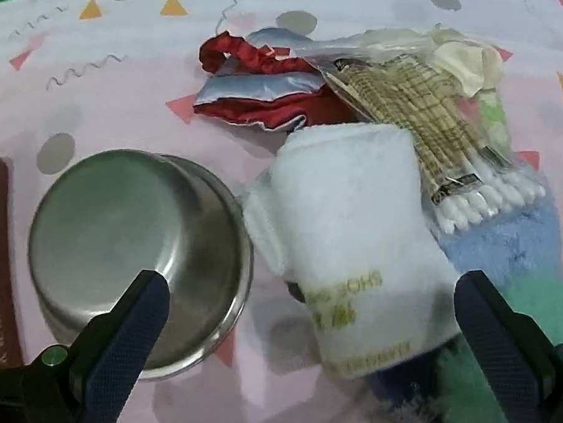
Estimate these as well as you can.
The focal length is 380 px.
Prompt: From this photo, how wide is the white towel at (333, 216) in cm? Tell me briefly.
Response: That'd be about 5.4 centimetres.

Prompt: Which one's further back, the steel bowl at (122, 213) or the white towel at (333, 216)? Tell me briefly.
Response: The steel bowl, it's more distant.

